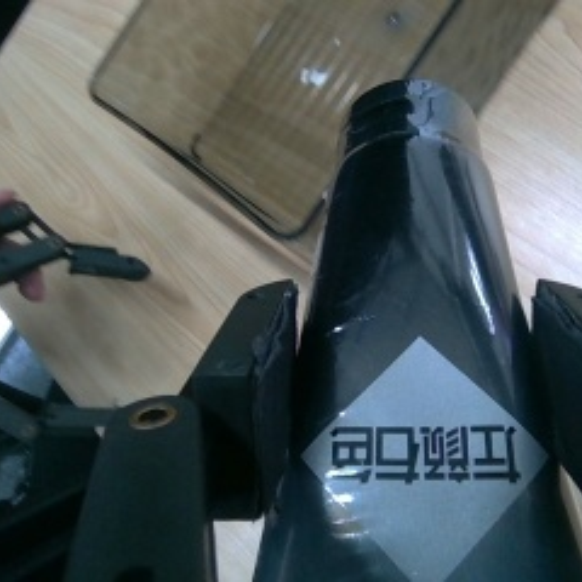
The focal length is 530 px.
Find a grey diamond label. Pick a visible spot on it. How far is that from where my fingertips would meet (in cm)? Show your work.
Where the fingertips would meet: at (411, 321), depth ≈ 11.2 cm
Grey diamond label: at (423, 459), depth ≈ 7.8 cm
Ahead = object depth - fingertip depth = 7.8 - 11.2 = -3.4 cm
Right of the fingertips ≈ -0.1 cm
Down from the fingertips ≈ 1.9 cm
Distance = √(ahead² + right² + down²) = √((-3.4)² + (-0.1)² + 1.9²) = 3.9 cm
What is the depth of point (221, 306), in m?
0.303
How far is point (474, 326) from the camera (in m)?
0.089
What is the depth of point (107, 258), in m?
0.272
